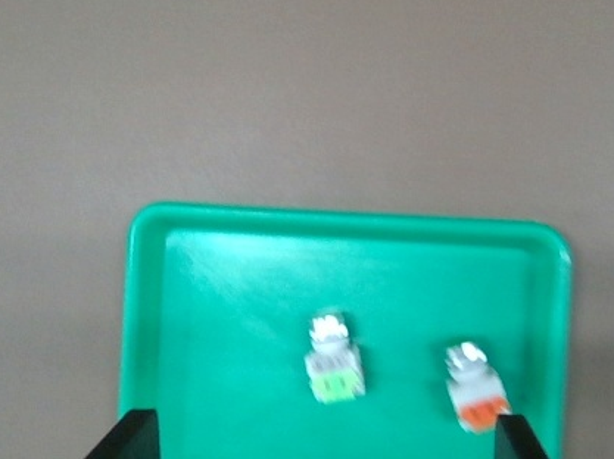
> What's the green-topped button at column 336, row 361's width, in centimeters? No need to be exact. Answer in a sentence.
Side to side, the width of the green-topped button at column 336, row 361 is about 4 centimeters.
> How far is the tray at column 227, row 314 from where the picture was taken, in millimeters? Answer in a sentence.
From the viewpoint of this photo, the tray at column 227, row 314 is 458 millimeters away.
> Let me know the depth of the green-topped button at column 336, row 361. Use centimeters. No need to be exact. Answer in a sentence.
In this image, the depth of the green-topped button at column 336, row 361 is roughly 42 centimeters.
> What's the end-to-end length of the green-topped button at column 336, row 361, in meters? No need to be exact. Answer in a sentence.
Physically, the green-topped button at column 336, row 361 is about 0.06 meters in length.
